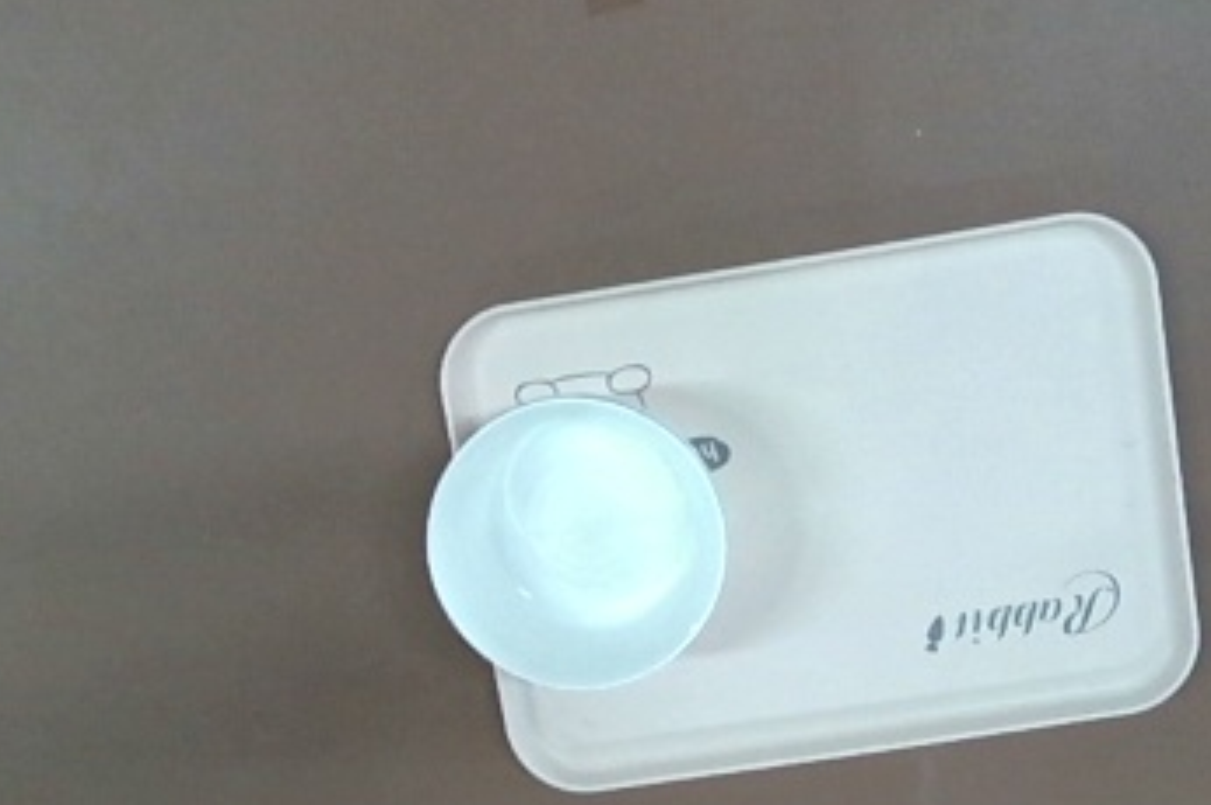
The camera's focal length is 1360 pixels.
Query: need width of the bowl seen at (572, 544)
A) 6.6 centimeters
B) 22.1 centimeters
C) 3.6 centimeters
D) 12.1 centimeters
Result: D) 12.1 centimeters
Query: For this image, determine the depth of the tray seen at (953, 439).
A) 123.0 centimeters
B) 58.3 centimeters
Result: B) 58.3 centimeters
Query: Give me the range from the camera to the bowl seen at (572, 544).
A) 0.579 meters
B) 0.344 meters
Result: A) 0.579 meters
